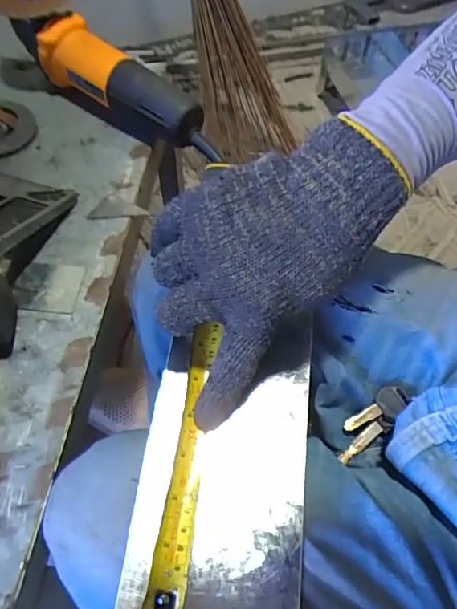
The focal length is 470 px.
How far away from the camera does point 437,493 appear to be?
30.7 centimetres

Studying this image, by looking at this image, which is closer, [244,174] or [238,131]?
[244,174]

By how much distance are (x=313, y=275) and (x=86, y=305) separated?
0.824 feet

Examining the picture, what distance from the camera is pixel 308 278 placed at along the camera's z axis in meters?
0.26

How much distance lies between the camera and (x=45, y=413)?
38.1 centimetres

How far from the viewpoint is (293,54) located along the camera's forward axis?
5.171ft

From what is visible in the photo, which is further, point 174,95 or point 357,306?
point 174,95

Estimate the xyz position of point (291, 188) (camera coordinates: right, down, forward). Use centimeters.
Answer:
(3.5, -6.4, 25.8)

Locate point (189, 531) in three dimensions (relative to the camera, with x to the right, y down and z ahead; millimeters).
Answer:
(-23, 134, 270)

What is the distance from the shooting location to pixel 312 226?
25.4cm

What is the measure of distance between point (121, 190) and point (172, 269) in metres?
0.26

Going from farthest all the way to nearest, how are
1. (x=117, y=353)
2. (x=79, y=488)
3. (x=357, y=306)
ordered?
1. (x=117, y=353)
2. (x=357, y=306)
3. (x=79, y=488)

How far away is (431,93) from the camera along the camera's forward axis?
0.893 feet

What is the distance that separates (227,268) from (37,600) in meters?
0.29

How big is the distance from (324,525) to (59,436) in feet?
0.71

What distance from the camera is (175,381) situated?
320mm

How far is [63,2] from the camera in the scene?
57.3 cm

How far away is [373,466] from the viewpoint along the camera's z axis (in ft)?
1.18

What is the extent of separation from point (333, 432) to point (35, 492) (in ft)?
0.76

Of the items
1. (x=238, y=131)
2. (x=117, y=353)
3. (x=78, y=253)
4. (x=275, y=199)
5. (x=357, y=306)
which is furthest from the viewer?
(x=238, y=131)

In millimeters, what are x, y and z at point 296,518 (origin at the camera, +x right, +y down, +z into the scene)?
(41, 130, 276)

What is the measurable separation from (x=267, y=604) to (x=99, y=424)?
51.5cm

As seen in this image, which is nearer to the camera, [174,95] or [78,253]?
[78,253]
